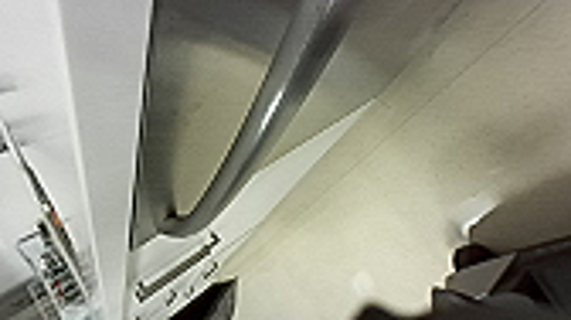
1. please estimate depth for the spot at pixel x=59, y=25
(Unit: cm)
11.4 cm.
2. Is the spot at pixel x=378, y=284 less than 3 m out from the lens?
Yes.
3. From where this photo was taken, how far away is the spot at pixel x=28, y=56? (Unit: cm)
11.9 cm.
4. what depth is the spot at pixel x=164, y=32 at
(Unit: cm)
14.9 cm.
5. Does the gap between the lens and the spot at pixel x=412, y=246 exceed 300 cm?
No.
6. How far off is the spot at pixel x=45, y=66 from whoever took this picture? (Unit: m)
0.126 m.
